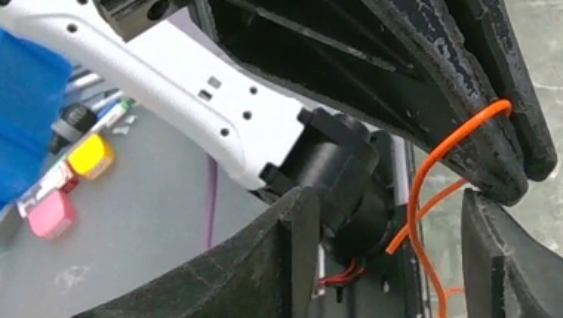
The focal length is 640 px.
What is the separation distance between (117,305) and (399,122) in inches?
3.04

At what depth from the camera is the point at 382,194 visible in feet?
1.769

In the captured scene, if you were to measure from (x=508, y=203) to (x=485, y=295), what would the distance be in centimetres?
5.0

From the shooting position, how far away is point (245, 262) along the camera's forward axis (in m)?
0.098

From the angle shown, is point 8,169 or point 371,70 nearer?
point 371,70

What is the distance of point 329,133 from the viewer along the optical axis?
452mm

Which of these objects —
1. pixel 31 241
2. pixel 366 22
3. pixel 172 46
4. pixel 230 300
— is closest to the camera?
pixel 230 300

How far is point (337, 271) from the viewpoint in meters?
0.551

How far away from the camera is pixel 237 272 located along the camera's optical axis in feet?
0.312

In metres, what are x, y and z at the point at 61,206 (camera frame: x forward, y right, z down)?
(0.771, -0.234, 0.050)

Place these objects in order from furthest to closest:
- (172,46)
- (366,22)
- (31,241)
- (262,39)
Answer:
(31,241) > (172,46) > (262,39) > (366,22)

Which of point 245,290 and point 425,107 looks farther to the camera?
point 425,107

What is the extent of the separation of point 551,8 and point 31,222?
1.979 ft

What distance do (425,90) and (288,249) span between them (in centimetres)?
4.4

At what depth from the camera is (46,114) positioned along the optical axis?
0.869m

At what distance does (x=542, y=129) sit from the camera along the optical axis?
5.06 inches

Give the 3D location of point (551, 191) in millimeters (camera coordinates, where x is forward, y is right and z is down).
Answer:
(493, 219, 27)

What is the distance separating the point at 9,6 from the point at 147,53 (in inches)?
3.10

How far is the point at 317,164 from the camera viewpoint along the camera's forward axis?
1.472 feet

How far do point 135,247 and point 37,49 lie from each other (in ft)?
1.109

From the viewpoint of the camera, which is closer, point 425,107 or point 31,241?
point 425,107

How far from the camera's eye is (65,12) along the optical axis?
413 mm

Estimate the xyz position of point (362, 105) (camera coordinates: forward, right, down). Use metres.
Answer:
(0.147, 0.019, -0.012)
